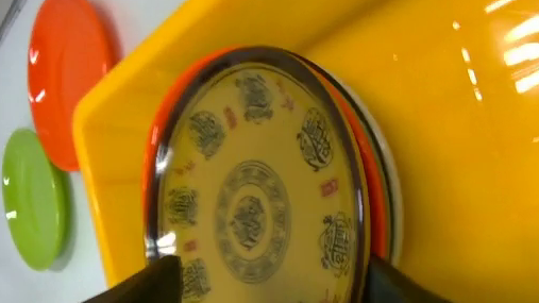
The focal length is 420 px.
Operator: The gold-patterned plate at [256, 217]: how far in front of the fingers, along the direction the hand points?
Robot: Close to 1.2 in.
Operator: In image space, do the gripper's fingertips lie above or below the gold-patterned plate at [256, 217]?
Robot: In the photo, the gripper's fingertips are below the gold-patterned plate at [256, 217].
